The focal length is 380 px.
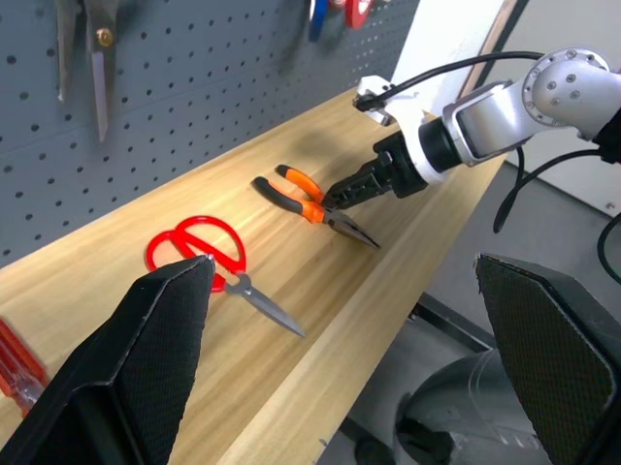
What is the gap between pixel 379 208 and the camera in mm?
468

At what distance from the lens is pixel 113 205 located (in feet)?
1.217

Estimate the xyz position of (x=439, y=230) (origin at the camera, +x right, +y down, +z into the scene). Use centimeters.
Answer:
(15.9, -0.6, 46.4)

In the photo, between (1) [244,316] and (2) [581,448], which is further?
(1) [244,316]

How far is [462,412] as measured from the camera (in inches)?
17.56

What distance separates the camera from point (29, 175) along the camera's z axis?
284 mm

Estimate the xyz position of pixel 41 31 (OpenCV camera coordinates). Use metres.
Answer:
(-0.166, -0.127, 0.235)

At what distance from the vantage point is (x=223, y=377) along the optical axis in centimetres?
29.0

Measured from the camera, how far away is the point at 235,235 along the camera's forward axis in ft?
1.261

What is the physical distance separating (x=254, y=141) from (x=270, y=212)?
0.136 meters

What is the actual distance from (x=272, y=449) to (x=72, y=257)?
235 millimetres

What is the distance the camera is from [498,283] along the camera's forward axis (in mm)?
93

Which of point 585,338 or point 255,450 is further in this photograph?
point 255,450

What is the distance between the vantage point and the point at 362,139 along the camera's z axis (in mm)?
574

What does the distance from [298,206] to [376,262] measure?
0.342 feet

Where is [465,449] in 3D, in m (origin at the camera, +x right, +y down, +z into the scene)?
(0.199, 0.274, 0.477)

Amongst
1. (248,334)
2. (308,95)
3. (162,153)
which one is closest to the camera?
(248,334)

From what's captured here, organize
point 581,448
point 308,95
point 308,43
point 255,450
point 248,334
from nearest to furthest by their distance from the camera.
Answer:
point 581,448 < point 255,450 < point 248,334 < point 308,43 < point 308,95

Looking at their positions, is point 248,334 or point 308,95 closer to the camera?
point 248,334

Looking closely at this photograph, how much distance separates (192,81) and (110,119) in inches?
3.57

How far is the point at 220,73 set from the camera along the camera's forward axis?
390mm

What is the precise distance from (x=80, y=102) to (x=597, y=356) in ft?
1.090

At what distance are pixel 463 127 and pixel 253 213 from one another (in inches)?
8.90
